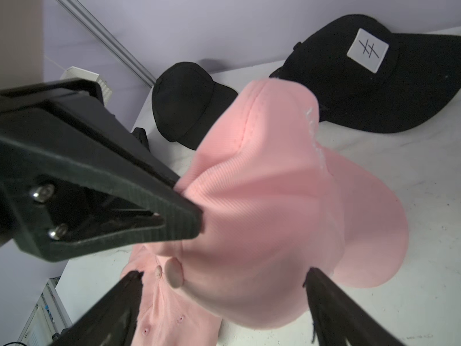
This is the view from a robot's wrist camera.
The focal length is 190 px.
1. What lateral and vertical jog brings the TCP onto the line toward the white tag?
Right: 21.2 centimetres; up: 10.8 centimetres.
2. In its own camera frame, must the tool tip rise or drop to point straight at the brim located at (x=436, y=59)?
Up.
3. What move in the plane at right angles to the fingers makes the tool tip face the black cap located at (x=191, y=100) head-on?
Left: 7.6 centimetres; up: 2.0 centimetres.
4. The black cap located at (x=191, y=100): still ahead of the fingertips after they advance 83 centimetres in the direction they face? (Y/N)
N.
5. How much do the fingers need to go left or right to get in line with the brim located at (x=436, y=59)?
Right: 28.8 centimetres.
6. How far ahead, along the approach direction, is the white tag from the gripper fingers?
Approximately 26.6 centimetres.
